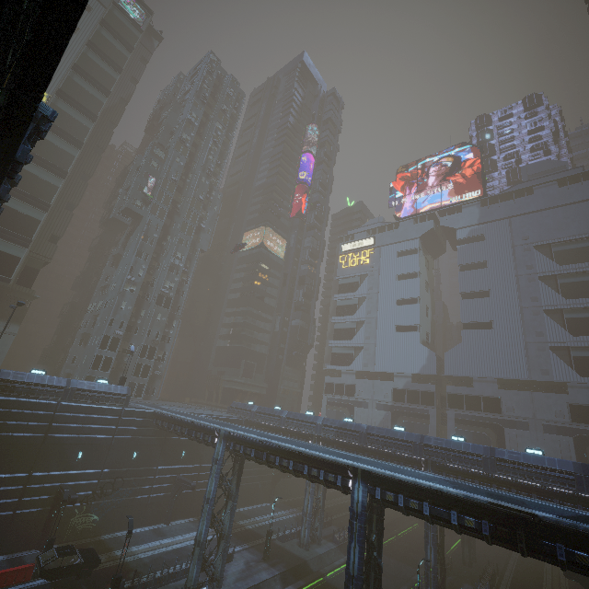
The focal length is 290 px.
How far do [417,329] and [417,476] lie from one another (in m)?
45.9

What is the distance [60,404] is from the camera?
28141 mm

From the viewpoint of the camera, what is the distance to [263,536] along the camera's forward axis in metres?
35.2

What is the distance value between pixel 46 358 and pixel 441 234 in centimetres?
8607

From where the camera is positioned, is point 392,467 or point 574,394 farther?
point 574,394

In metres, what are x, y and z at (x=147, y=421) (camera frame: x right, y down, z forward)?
(-17.01, 14.66, 34.12)

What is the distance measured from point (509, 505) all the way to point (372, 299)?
184 feet

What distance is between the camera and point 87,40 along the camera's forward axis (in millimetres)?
49188

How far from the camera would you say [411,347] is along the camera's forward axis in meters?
59.0

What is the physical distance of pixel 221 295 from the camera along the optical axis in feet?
243

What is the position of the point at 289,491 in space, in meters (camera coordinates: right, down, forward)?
(-0.88, 34.27, 51.12)

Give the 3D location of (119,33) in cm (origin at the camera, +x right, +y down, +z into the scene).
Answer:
(-3191, -4748, 5359)

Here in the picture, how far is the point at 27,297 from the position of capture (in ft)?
144

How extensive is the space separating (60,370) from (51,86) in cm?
4611

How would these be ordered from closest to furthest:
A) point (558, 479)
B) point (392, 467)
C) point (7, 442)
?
point (392, 467), point (558, 479), point (7, 442)

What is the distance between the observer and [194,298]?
72.7 metres

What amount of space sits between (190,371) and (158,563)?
142 feet

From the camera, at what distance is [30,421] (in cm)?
2644

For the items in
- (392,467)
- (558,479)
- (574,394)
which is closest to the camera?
(392,467)

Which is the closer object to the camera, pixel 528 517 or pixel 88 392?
pixel 528 517

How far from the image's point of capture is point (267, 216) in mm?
77500

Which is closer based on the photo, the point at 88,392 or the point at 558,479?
the point at 558,479

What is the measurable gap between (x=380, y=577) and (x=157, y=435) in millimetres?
27255
